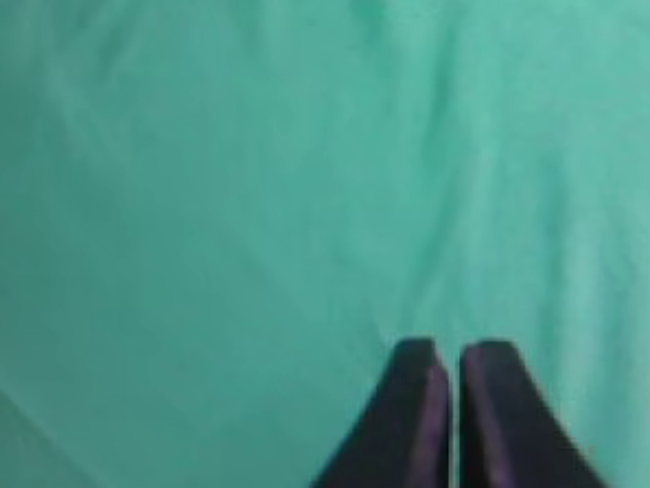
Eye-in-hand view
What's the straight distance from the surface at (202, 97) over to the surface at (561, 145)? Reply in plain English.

The real-world distance between the surface at (202, 97) and the surface at (561, 145) is approximately 18.0 centimeters.

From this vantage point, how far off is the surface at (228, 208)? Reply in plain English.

Seen from the camera, the surface at (228, 208) lies at a depth of 51.6 centimeters.

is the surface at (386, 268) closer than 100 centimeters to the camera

yes

